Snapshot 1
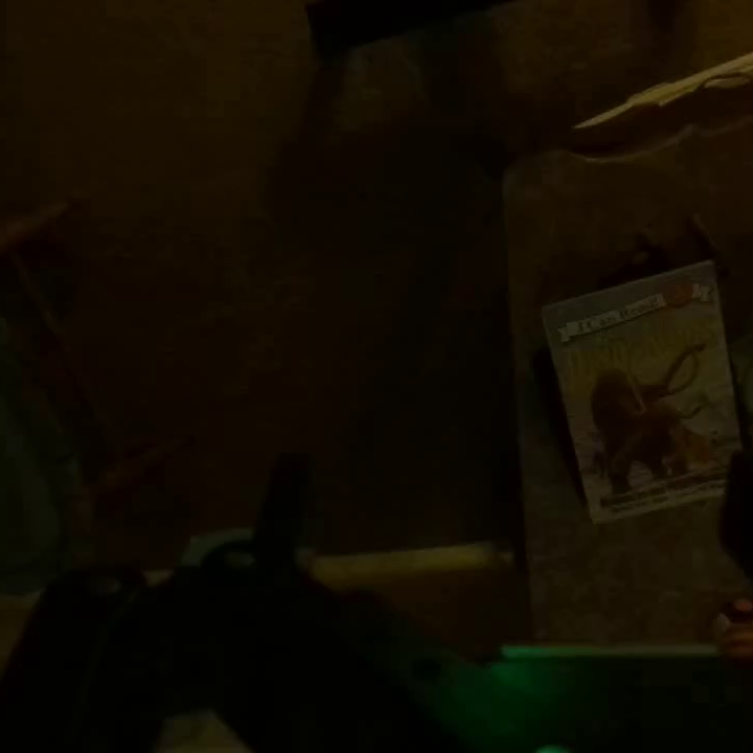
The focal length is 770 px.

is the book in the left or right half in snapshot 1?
right
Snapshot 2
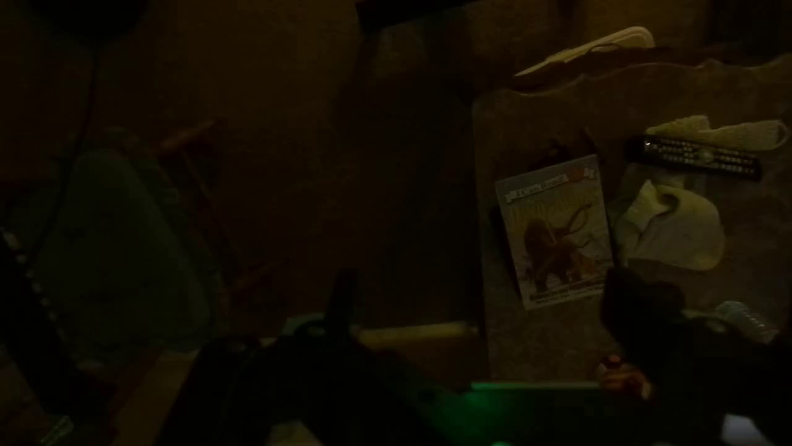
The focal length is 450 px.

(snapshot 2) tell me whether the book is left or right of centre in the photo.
right
